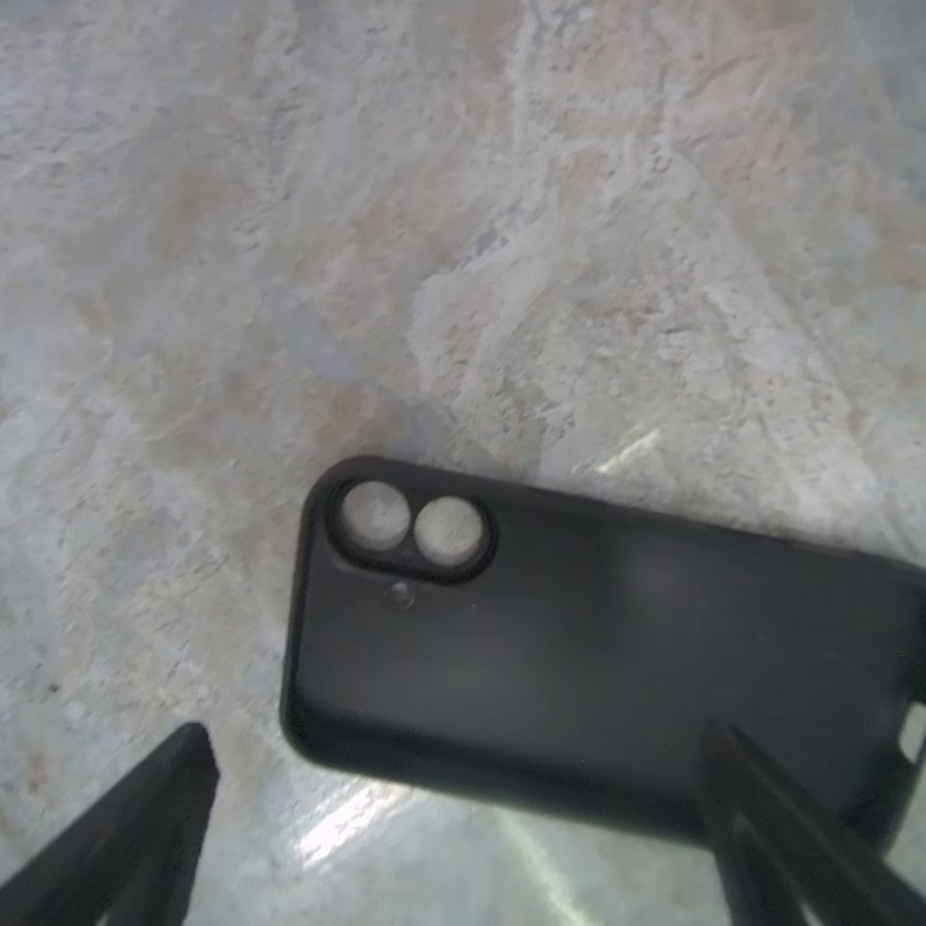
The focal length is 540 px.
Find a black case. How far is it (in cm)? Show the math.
Location: (602, 656)
Opposite edges: (588, 822), (649, 512)
Size in the image = √((649 − 588)² + (822 − 512)²) = 316 px
True size ≈ 7.8 cm
Distance = focal length × true size / size in the image = 540 × 7.8 / 316 = 13.3 cm
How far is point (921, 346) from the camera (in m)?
0.117
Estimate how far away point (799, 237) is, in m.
0.114
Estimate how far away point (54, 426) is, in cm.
13.0
